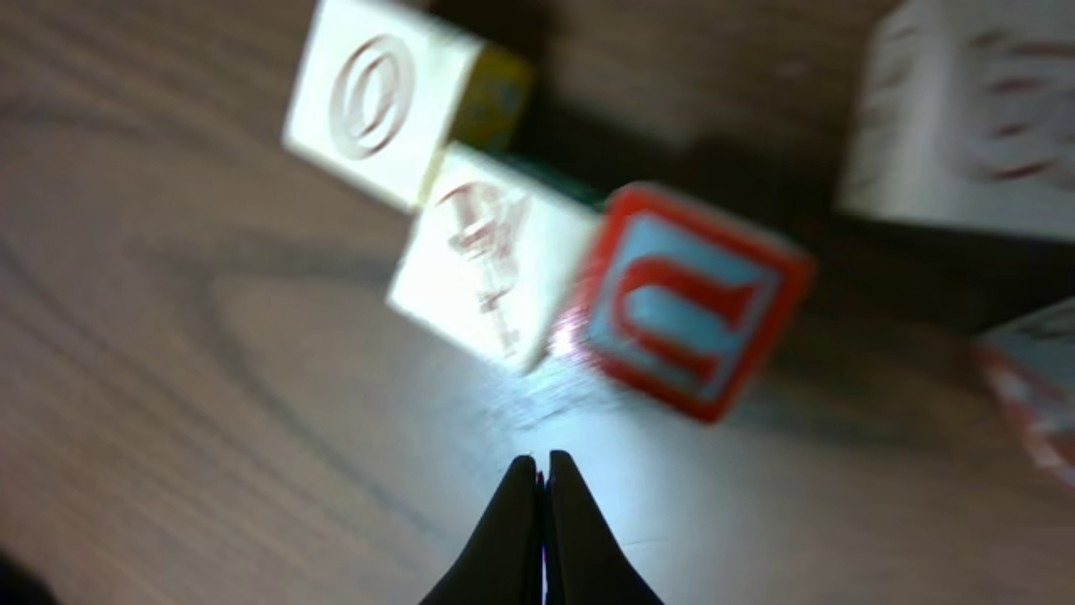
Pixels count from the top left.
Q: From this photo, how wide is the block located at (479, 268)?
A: roughly 29mm
